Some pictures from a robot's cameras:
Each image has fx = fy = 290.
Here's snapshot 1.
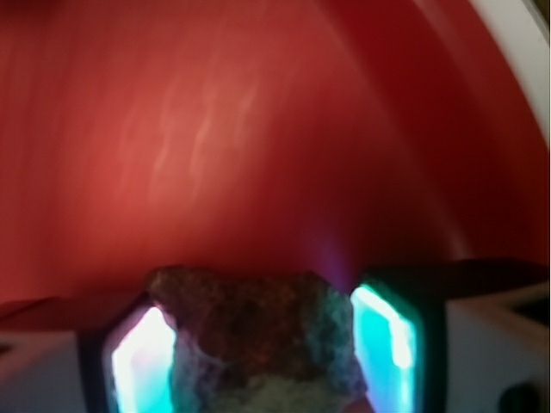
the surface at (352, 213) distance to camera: 8 cm
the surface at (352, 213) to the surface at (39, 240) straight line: 9 cm
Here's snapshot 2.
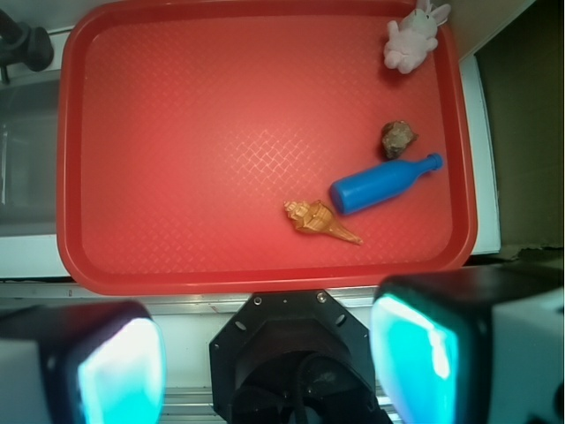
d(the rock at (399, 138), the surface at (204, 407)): 32 cm
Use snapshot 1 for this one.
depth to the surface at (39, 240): 7 cm
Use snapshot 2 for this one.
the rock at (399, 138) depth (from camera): 27 cm
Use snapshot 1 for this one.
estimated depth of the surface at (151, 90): 7 cm
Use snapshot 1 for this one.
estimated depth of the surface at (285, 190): 8 cm
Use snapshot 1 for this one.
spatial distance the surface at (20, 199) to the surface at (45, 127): 2 cm
